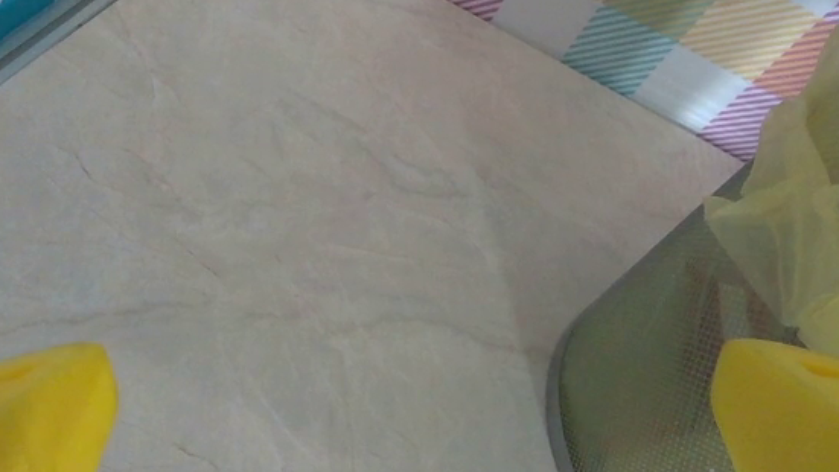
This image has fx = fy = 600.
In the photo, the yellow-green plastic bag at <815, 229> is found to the right of the gripper.
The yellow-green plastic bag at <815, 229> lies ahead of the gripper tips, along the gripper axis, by 4 in.
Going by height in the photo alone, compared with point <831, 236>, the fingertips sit lower.
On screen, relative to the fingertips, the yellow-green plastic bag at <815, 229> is higher.
